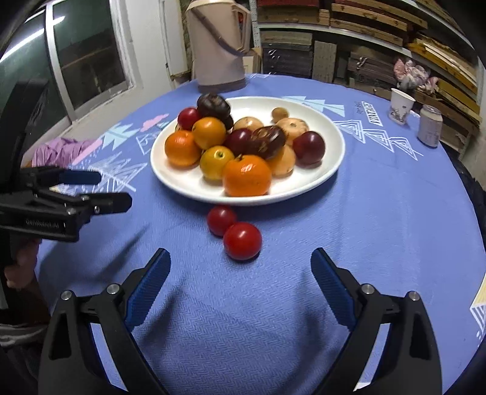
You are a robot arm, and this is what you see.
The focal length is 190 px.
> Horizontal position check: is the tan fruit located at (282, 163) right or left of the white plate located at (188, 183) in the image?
right
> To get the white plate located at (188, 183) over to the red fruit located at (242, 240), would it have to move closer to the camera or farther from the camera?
closer
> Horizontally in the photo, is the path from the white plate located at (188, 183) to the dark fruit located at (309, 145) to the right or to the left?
right
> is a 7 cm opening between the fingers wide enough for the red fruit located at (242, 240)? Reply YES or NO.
YES
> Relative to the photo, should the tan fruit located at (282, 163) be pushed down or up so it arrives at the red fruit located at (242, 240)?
down
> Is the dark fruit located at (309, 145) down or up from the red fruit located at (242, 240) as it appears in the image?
up
